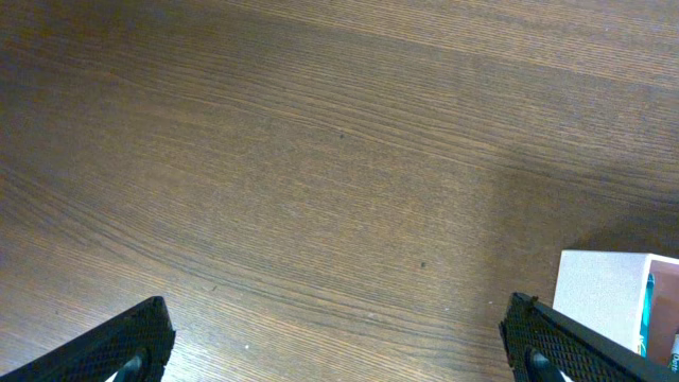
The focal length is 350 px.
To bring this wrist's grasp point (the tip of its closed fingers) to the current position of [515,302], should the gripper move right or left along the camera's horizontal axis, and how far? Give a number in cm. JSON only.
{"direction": "right", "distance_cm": 4.7}

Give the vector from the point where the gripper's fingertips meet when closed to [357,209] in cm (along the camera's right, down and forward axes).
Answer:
(1.6, -1.7, 21.6)

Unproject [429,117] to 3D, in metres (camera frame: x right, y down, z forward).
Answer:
(0.081, -0.068, 0.316)

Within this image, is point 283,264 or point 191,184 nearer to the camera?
point 283,264

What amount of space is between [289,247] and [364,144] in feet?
0.383

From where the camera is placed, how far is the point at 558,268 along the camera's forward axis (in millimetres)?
281

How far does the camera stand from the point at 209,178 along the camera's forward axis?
0.334 meters

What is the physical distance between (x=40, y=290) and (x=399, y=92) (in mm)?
401

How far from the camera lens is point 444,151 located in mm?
309

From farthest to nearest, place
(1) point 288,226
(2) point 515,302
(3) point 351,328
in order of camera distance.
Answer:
1. (1) point 288,226
2. (3) point 351,328
3. (2) point 515,302

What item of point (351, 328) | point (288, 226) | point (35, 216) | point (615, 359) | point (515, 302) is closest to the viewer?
point (615, 359)

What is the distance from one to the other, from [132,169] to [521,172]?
37.1cm

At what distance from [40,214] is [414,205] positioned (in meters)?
0.377

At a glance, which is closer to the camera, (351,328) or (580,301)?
(580,301)

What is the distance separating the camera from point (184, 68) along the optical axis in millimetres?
357

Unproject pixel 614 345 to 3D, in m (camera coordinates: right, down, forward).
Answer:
(0.052, 0.029, 0.065)

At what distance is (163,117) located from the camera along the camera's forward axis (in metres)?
0.351

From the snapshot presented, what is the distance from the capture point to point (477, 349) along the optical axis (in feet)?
0.918

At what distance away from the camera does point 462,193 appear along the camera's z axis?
301 millimetres

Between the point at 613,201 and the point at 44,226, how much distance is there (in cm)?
53.6

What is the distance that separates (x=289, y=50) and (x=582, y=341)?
1.120 feet

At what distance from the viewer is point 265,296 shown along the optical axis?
0.309 metres

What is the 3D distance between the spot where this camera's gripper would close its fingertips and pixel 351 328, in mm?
217

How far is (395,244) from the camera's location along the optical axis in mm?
302

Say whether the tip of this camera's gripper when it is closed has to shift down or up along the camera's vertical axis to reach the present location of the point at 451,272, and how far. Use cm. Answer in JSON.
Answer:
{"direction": "down", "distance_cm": 3.5}

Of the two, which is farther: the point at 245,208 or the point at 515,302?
the point at 245,208

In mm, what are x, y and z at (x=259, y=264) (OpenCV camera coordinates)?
(-74, 67, 314)
